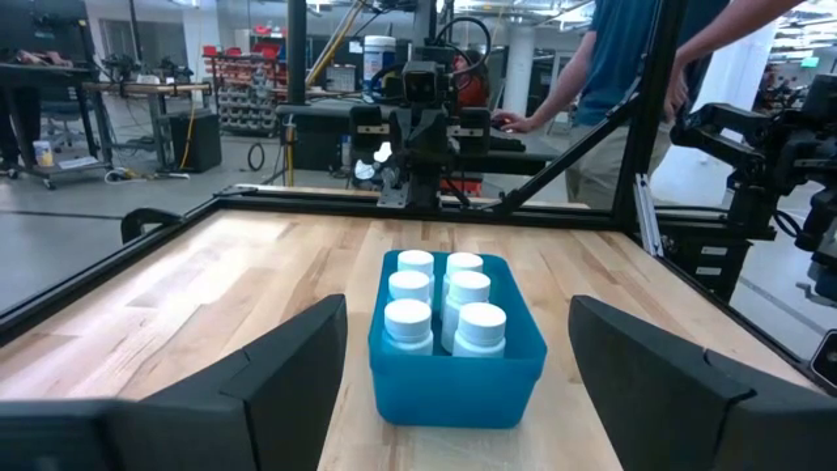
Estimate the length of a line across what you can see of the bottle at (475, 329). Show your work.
Actual size ≈ 3.5 cm
Edges: (456, 328), (503, 331)
Apparent size = √((503 − 456)² + (331 − 328)²) = 47 px
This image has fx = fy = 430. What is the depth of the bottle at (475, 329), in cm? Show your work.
Depth = focal length × actual size / apparent size = 430 × 3.5 / 47 = 32.0 cm
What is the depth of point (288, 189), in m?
0.802
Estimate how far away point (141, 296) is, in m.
0.444
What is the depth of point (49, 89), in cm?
308.3
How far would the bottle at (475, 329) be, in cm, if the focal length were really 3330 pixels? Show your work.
Depth = focal length × actual size / apparent size = 3330 × 3.5 / 47 = 248.0 cm
